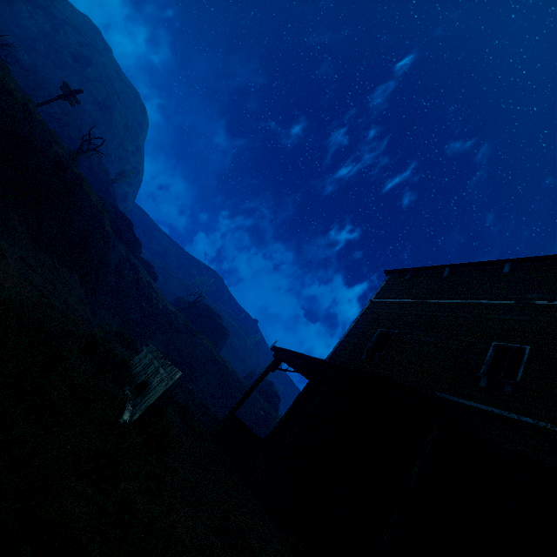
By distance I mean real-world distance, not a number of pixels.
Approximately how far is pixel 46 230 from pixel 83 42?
58230 mm

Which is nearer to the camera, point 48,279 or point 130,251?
point 48,279

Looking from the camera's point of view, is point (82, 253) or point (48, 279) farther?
point (82, 253)

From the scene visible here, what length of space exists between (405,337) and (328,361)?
156 inches

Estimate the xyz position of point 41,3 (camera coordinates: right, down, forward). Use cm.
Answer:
(-3763, -4370, 4419)

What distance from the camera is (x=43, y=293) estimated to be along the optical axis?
291 inches

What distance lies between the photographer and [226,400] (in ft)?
85.4

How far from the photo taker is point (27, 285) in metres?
6.54

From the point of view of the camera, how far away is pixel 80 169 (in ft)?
114

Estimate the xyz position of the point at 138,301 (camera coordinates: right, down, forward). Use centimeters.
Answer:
(-1279, 211, 2550)

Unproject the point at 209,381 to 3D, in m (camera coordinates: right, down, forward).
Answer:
(-6.37, 9.50, 25.66)

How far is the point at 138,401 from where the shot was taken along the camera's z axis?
15.9ft

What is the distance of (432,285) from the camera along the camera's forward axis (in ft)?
39.4

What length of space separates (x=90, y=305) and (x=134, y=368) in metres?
9.80

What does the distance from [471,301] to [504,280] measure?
1.36 metres

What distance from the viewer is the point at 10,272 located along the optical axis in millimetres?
6094

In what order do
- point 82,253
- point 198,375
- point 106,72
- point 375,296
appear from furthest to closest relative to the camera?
point 106,72 → point 198,375 → point 82,253 → point 375,296

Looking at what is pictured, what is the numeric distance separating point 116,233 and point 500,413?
32836mm

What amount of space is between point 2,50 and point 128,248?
25.9 m

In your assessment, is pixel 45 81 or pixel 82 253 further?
pixel 45 81

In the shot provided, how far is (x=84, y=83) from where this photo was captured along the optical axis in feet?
151

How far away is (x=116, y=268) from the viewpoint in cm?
2258

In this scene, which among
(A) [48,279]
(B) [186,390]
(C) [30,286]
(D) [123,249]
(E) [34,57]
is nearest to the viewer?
(C) [30,286]
